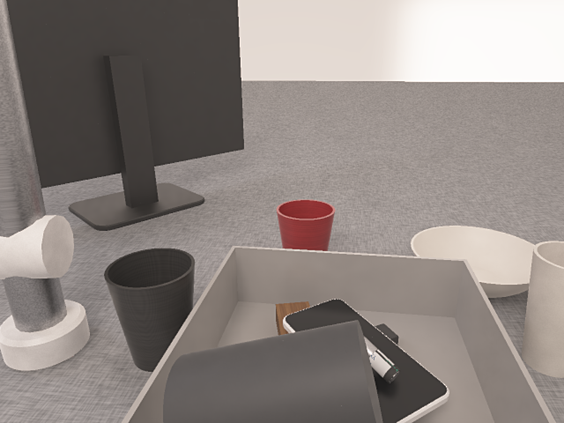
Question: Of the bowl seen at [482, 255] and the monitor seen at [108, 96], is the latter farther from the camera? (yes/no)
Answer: yes

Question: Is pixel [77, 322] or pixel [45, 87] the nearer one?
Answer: pixel [77, 322]

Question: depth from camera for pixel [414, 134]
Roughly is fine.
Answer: 154 cm

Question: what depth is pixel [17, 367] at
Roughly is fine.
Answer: 40 cm

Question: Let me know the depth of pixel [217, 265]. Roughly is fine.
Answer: 60 cm

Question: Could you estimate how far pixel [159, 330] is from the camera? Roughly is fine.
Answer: 38 cm

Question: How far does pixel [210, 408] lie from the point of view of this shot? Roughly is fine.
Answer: 21 cm

